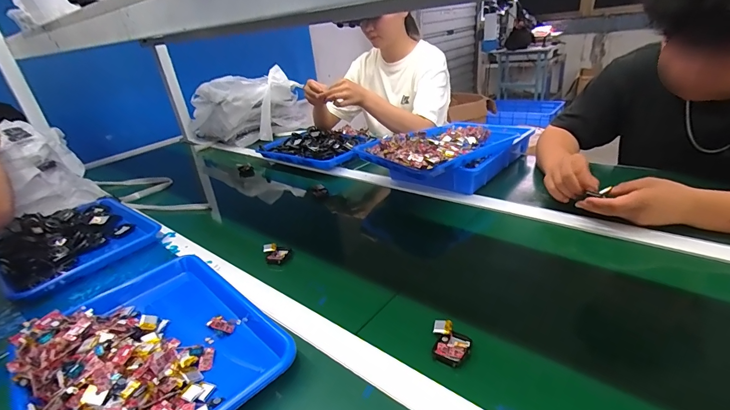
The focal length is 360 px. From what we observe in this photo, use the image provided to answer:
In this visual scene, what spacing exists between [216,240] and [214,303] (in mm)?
1166

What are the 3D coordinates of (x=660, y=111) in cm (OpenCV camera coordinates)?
(58.6, -18.5, 71.1)

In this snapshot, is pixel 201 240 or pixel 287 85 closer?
pixel 287 85

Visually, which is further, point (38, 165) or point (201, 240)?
point (201, 240)

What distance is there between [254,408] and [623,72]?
0.895 m

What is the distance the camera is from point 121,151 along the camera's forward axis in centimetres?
175.9

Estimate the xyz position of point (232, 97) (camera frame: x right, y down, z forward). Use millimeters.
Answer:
(-433, -353, 1185)

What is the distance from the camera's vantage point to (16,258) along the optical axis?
665mm

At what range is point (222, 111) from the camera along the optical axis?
122.1cm

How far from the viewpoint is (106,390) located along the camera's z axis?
0.382 m

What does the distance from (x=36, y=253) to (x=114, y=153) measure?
1276 millimetres

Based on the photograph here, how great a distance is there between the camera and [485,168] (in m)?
0.739

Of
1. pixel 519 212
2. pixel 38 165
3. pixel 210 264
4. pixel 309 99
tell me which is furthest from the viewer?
pixel 309 99

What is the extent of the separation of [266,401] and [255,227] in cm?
134.5

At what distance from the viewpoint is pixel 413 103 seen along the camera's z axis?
3.562 feet

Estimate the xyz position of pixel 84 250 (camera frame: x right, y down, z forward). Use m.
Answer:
(-0.544, 0.089, 0.698)

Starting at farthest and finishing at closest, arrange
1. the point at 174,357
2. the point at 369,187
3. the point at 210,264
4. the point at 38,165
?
the point at 369,187 → the point at 38,165 → the point at 210,264 → the point at 174,357

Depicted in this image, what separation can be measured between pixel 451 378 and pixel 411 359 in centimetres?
4.9

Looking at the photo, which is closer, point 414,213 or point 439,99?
point 414,213

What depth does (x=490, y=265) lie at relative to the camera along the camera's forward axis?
0.797 metres

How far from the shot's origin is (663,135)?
716mm

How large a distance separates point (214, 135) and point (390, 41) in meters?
0.713

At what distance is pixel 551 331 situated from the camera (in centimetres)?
80.3
